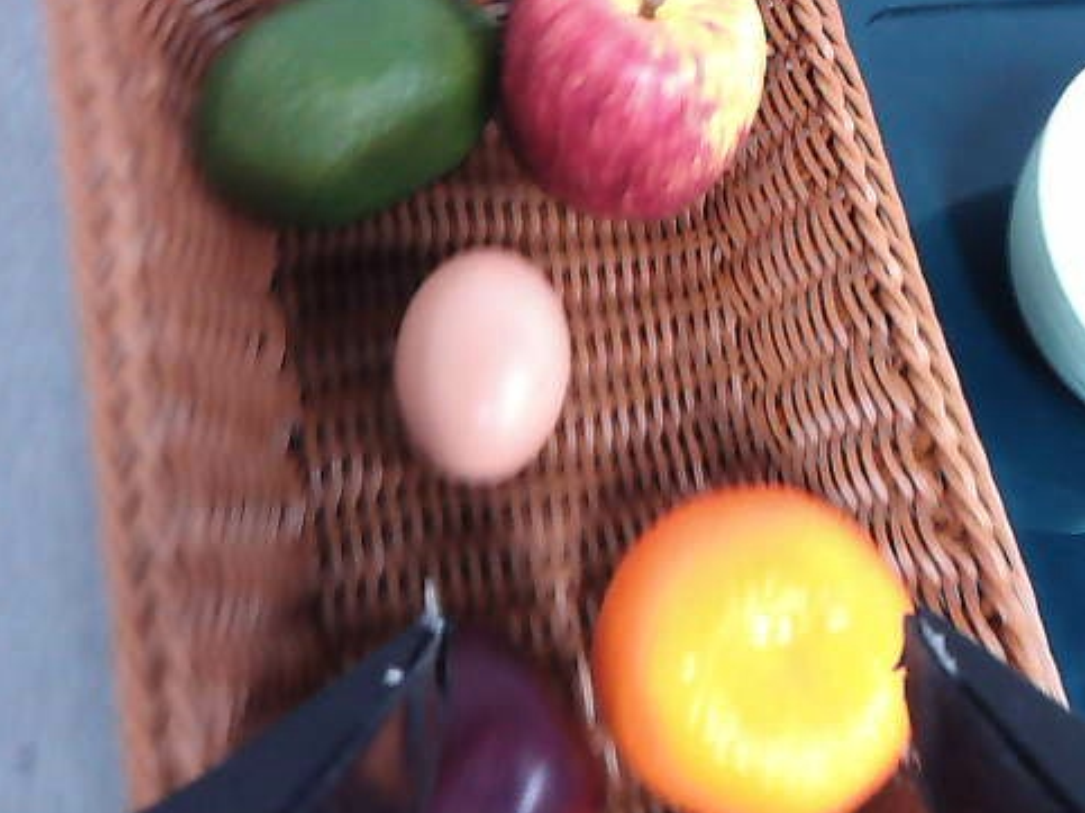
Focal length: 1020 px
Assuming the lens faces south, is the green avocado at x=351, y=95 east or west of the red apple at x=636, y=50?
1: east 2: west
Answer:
1
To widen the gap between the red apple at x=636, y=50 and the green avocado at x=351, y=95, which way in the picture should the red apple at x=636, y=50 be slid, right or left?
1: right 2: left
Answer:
1
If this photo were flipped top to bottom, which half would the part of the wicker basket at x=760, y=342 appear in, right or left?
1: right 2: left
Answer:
1
